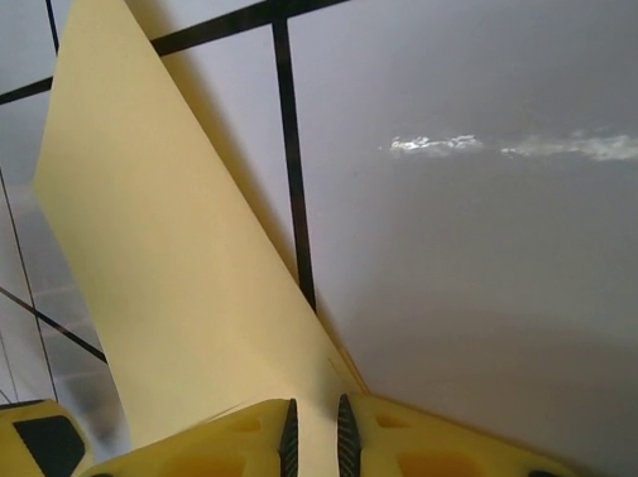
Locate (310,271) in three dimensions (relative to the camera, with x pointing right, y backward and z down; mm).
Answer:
(-2, -94, 6)

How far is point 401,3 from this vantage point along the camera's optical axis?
2.67 inches

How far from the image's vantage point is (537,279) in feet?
0.21

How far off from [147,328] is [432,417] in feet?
0.31

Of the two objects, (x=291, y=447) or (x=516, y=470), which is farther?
(x=291, y=447)

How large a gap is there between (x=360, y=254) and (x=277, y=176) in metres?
0.02

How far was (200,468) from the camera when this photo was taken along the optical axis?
7.1 cm

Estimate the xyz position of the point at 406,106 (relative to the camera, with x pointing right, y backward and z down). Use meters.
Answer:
(0.012, -0.071, -0.019)

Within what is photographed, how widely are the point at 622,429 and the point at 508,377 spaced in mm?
14

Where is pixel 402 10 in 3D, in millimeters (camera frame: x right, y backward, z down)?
(11, -68, -31)

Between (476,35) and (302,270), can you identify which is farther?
(302,270)

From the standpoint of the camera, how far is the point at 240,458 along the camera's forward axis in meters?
0.07

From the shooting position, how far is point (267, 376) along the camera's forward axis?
0.352 feet

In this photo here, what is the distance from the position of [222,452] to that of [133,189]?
0.260 feet

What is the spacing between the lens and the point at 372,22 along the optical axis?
2.82 inches

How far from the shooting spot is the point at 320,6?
0.254 feet

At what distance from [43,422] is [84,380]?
0.04 meters

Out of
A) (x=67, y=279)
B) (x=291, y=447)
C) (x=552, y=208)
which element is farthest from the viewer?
(x=67, y=279)

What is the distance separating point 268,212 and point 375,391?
0.129 feet

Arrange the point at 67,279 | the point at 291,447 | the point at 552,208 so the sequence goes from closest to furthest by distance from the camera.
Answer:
the point at 552,208 < the point at 291,447 < the point at 67,279

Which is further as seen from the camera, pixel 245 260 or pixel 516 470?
pixel 245 260

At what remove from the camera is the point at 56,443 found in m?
0.17

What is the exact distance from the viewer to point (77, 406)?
0.760ft
